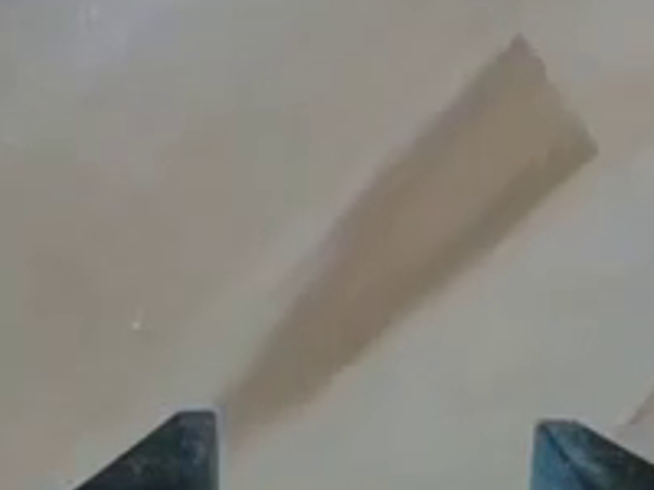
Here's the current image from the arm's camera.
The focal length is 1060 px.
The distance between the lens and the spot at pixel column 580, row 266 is 22.5 cm.
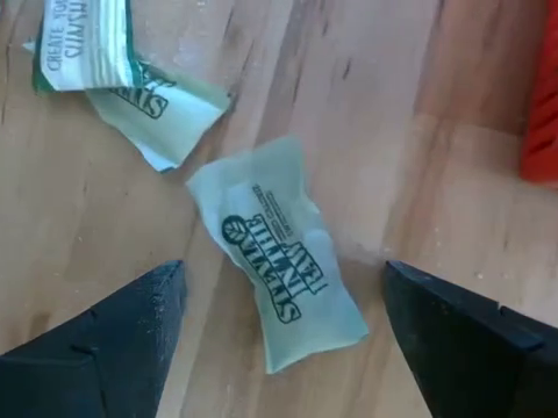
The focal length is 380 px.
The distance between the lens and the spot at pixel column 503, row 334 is 6.7 cm.
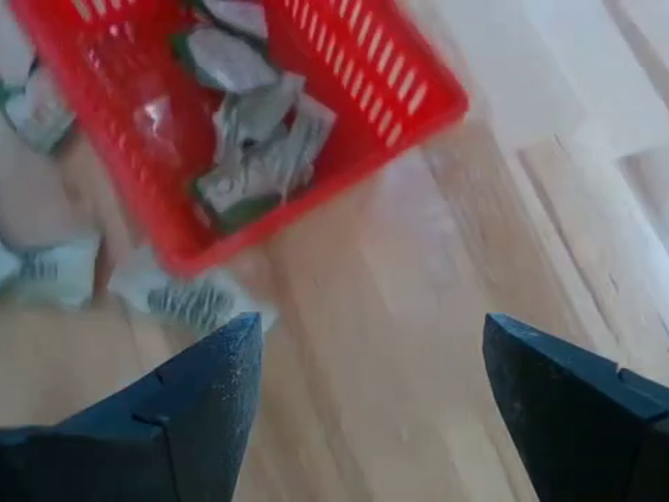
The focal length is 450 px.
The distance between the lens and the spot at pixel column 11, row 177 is 18.7 cm.
